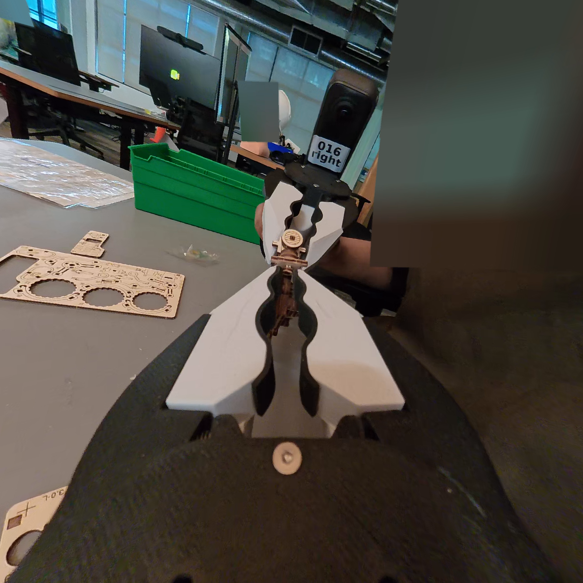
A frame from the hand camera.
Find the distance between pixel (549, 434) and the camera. The camera is 14.1cm from pixel (549, 434).
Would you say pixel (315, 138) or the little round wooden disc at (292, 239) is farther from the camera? That would be pixel (315, 138).
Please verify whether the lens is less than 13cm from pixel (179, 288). No
